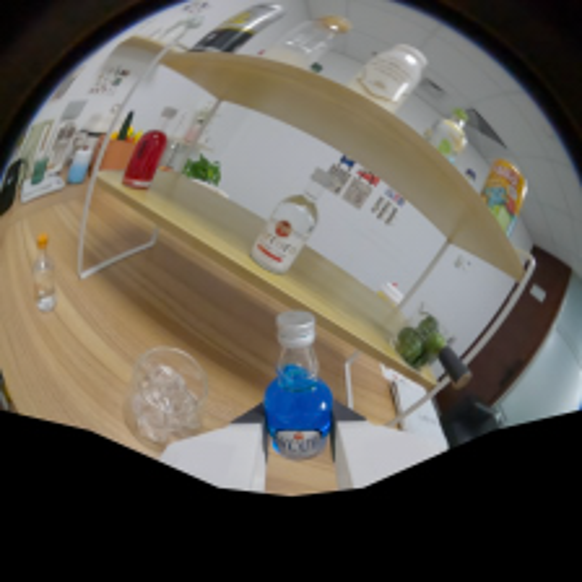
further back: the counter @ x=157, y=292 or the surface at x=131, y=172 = The counter @ x=157, y=292.
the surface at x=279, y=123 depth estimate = 158 cm.
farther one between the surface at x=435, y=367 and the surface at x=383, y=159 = The surface at x=435, y=367.
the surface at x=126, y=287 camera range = 28 cm.
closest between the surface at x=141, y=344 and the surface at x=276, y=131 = The surface at x=141, y=344.
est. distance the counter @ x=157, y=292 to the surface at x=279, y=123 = 196 cm.
